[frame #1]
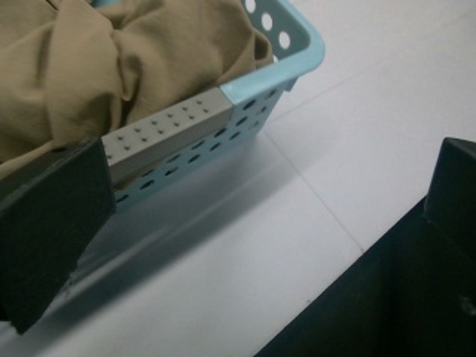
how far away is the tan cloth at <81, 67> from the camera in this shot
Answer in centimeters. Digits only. 11.5
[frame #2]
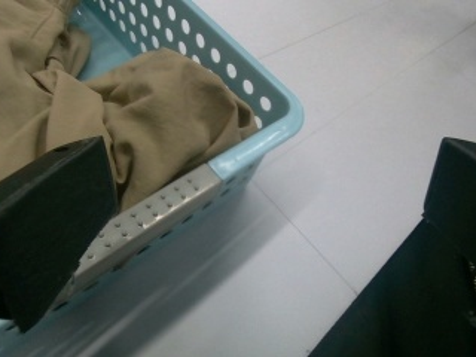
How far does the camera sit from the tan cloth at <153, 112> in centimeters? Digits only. 13.2
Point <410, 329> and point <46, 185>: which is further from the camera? point <410, 329>
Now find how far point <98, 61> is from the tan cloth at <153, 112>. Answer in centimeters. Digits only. 16.7
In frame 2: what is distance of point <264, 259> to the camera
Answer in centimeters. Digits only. 20.7
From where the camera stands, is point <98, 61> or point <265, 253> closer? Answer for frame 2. point <265, 253>
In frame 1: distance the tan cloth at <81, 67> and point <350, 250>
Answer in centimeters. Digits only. 17.4
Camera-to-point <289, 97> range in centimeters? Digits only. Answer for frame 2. 16.7
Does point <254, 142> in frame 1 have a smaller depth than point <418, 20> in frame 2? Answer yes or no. yes
